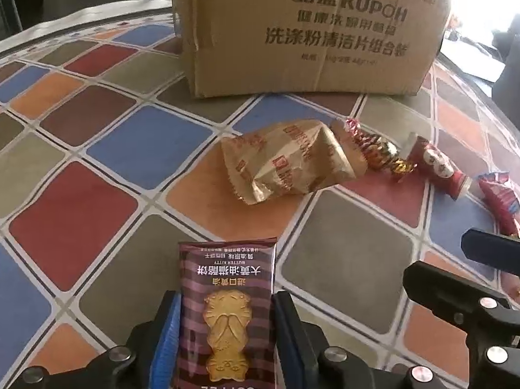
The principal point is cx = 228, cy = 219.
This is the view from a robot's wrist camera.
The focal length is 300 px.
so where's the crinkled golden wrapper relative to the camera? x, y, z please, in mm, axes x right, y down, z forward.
(34, -34, 142)
